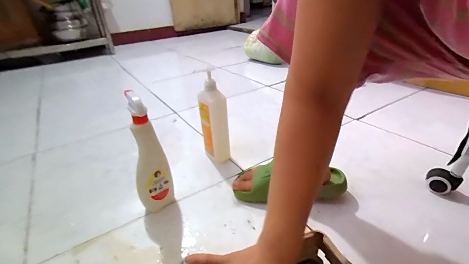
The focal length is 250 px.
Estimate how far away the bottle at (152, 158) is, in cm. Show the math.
Endpoints: (135, 93), (151, 212)
Actual size ≈ 25.1 cm
Apparent size = sqrt((151 - 135)^2 + (212 - 93)^2) = 120 px
Depth = focal length * actual size / apparent size = 250 * 25.1 / 120 = 52.3 cm
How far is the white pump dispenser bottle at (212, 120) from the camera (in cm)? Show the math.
Endpoints: (208, 67), (219, 162)
Actual size ≈ 25.9 cm
Apparent size = sqrt((219 - 208)^2 + (162 - 67)^2) = 96 px
Depth = focal length * actual size / apparent size = 250 * 25.9 / 96 = 67.4 cm
